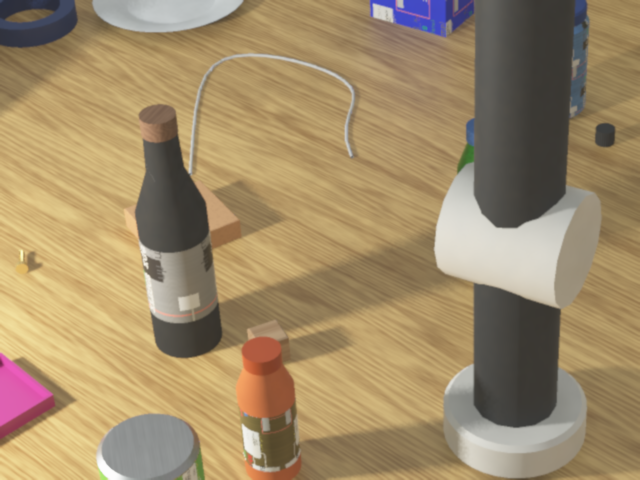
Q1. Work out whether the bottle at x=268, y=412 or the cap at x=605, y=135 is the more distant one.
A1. cap

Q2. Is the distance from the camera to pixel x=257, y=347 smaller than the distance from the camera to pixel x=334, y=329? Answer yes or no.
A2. Yes

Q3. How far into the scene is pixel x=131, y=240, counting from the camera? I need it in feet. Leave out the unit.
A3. 4.9

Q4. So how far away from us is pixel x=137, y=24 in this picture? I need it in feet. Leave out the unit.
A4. 5.9

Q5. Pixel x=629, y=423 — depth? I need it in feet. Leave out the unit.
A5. 4.1

